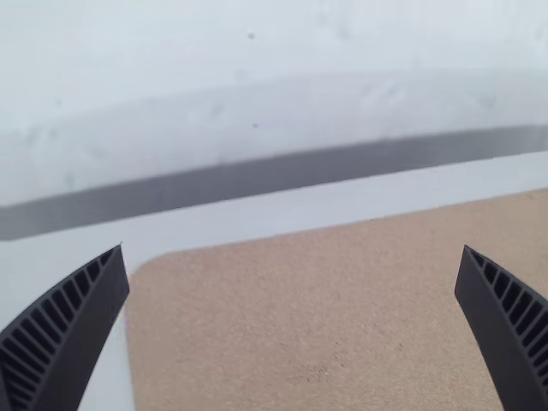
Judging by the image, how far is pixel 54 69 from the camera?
523 millimetres

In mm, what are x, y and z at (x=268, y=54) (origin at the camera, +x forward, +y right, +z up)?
(597, -36, 212)

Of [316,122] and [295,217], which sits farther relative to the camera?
[316,122]

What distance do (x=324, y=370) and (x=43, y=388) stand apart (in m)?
0.254

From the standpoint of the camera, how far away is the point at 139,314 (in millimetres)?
331

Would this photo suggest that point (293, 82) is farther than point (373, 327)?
Yes

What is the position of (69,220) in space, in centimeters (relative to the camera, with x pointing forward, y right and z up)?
(73.6, -39.1, -1.2)

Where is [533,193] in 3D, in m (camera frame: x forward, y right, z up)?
(0.422, 0.240, 0.021)

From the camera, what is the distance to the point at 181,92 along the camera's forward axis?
61.0cm

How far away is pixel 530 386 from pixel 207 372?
0.847 ft

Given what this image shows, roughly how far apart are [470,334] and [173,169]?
1.728 ft

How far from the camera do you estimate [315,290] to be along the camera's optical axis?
1.144ft

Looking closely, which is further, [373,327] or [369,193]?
[369,193]

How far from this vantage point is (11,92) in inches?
20.58

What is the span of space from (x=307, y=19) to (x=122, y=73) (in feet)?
0.833

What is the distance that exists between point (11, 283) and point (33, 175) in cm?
36.7

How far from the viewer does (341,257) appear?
14.52 inches

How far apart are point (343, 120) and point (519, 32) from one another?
0.343m

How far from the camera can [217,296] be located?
344mm

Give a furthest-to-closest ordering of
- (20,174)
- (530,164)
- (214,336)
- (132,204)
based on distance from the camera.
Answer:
(132,204), (20,174), (530,164), (214,336)

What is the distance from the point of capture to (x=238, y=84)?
624mm

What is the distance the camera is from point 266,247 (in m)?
0.374

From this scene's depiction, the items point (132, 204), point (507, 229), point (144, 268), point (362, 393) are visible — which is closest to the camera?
point (362, 393)
